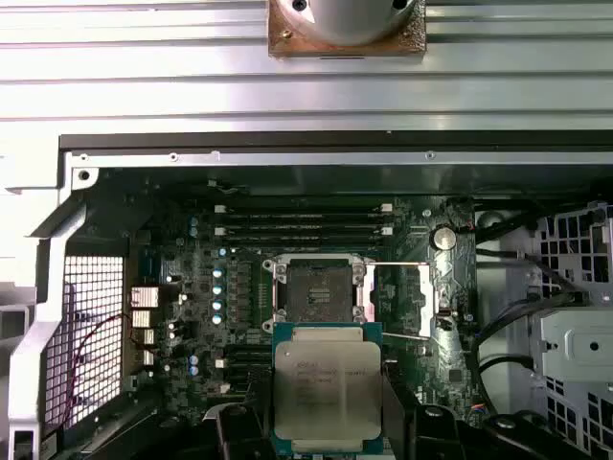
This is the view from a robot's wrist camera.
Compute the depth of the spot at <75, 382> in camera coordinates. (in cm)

24.5 cm

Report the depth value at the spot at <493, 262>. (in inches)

14.2 in

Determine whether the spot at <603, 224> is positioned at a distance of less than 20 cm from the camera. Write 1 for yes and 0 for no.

0

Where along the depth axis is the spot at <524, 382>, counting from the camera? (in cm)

35.0 cm

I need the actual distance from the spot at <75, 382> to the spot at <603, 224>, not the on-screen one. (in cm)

38.3 cm

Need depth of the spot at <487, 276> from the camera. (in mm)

358 mm

